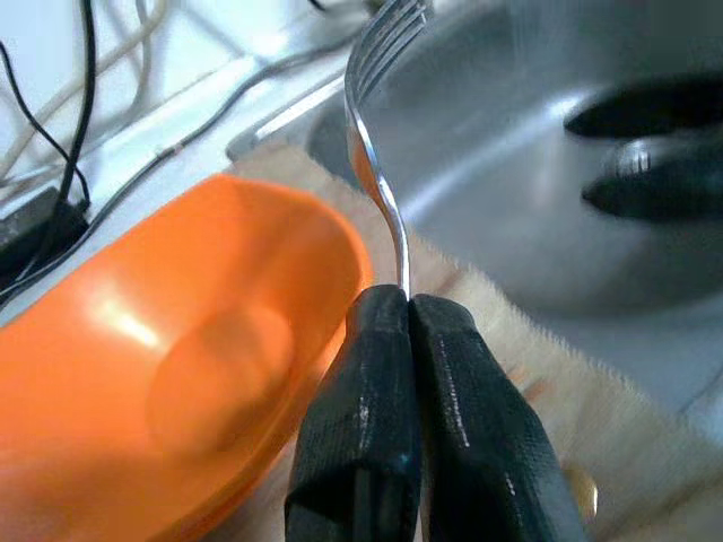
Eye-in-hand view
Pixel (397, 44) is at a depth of 0.14 m.
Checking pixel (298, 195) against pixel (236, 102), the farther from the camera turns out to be pixel (236, 102).
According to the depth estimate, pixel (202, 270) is 0.28 m from the camera.
